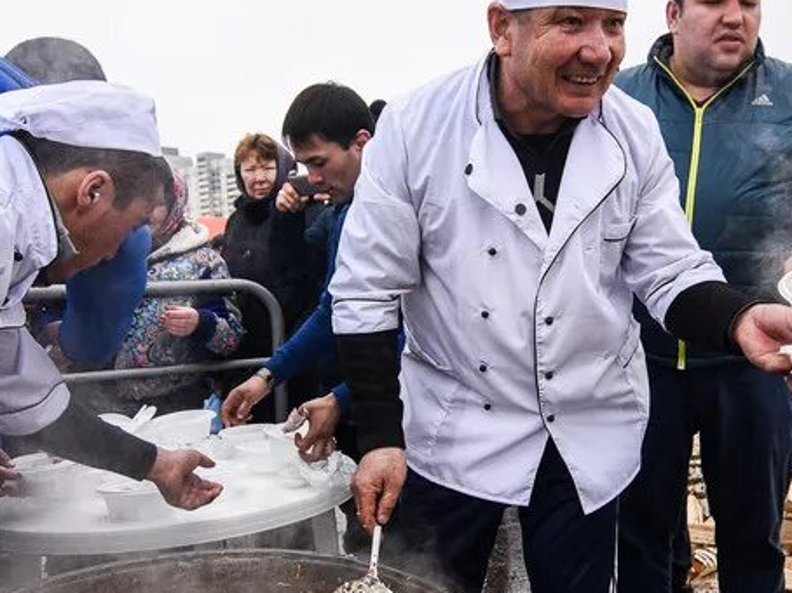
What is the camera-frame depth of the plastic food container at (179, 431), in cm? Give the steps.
Edge pixels: (138, 429), (211, 428)
Physical span across the line of sight ~ 28.7 cm
Apparent span = sqrt((211 - 138)**2 + (429 - 428)**2) = 73 px
Focal length ~ 850 px
Depth = focal length * physical span / apparent span = 850 * 28.7 / 73 = 334.2 cm
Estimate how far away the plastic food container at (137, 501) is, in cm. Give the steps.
Edge pixels: (106, 512), (169, 505)
Physical span across the line of sight ~ 19.9 cm
Apparent span = sqrt((169 - 106)**2 + (512 - 505)**2) = 63 px
Depth = focal length * physical span / apparent span = 850 * 19.9 / 63 = 268.5 cm
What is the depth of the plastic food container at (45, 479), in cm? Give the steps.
Edge pixels: (15, 471), (84, 471)
Physical span across the line of sight ~ 25.0 cm
Apparent span = 84 - 15 = 69 px
Depth = focal length * physical span / apparent span = 850 * 25.0 / 69 = 308.0 cm
